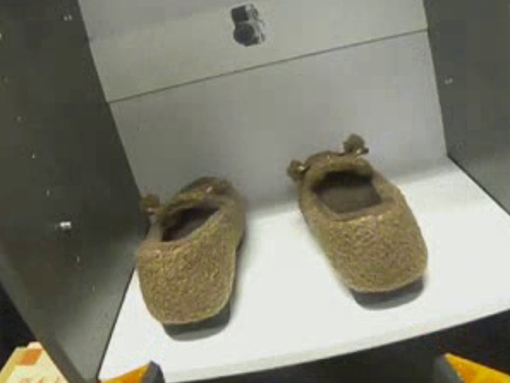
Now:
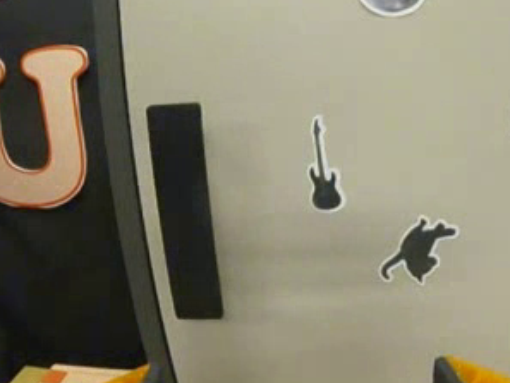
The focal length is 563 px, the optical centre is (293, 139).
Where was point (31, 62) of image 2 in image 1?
out of view
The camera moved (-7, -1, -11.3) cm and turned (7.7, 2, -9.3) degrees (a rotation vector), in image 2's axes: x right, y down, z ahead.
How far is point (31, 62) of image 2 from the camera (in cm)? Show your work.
In image 1: out of view, so can't triangulate
Depth by eye ≈ 76.0 cm
